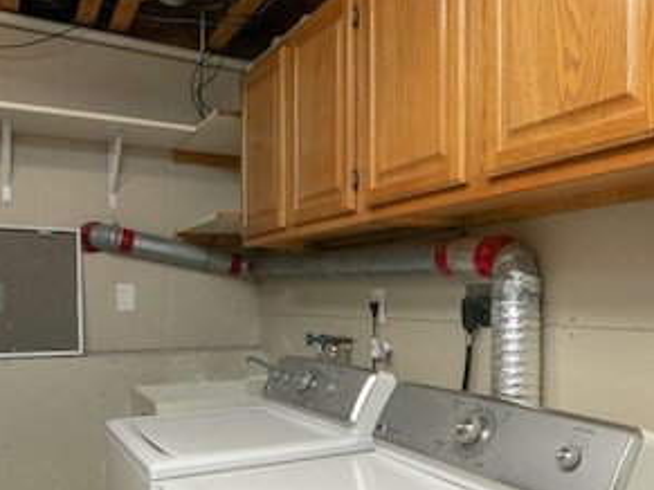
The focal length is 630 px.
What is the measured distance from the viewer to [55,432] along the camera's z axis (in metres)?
2.72

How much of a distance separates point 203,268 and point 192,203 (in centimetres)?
32

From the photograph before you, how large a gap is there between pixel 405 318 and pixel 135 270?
1424 millimetres

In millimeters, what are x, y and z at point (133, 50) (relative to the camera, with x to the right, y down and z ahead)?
(-838, -833, 3007)

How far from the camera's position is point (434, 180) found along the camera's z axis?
4.57 ft

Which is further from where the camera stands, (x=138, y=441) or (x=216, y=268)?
(x=216, y=268)

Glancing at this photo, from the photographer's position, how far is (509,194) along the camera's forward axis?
4.12 ft

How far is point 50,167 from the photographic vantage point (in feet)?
9.34

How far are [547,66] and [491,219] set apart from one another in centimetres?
64

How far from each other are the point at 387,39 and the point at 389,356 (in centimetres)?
104

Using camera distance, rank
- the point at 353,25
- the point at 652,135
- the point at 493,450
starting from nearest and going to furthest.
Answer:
1. the point at 652,135
2. the point at 493,450
3. the point at 353,25

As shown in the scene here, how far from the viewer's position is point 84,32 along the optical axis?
2920 millimetres

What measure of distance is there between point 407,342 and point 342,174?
25.3 inches

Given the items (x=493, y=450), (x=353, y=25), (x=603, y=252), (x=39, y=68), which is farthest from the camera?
(x=39, y=68)

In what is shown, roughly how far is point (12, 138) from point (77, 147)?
0.81 feet

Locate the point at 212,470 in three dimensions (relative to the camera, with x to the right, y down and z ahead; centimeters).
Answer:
(-26, 52, 141)

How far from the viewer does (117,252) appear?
9.55 feet

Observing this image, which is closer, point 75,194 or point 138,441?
point 138,441

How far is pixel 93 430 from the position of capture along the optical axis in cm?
279

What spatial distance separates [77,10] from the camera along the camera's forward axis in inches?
109

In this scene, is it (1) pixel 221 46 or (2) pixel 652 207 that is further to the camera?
(1) pixel 221 46

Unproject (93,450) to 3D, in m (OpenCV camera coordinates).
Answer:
(-1.03, 0.92, 2.78)

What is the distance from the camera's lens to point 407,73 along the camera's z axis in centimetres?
151
